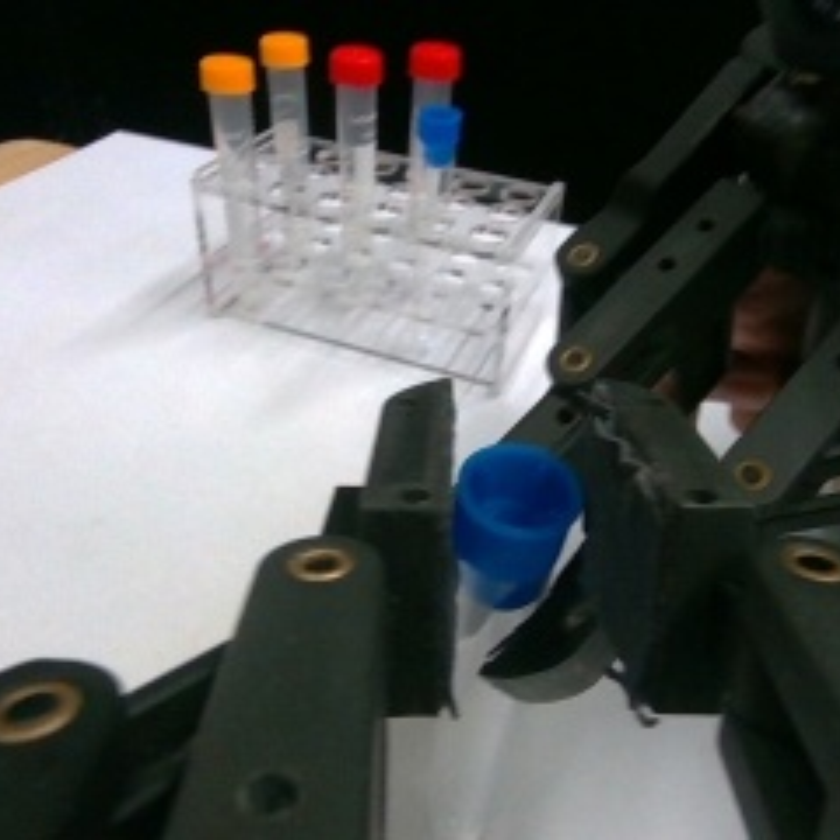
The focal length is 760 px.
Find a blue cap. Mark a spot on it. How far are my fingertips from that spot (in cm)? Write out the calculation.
Where the fingertips would meet: pixel (521, 465), depth ≈ 11.2 cm
Blue cap: pixel (512, 523), depth ≈ 10.7 cm
Forward = object depth - fingertip depth = 10.7 - 11.2 = -0.5 cm
Right of the fingertips ≈ -0.2 cm
Down from the fingertips ≈ 0.8 cm
Distance = √(forward² + right² + down²) = √((-0.5)² + (-0.2)² + 0.8²) = 1.0 cm
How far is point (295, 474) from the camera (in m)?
0.298
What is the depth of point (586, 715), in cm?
22.8
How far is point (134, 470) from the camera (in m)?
0.292
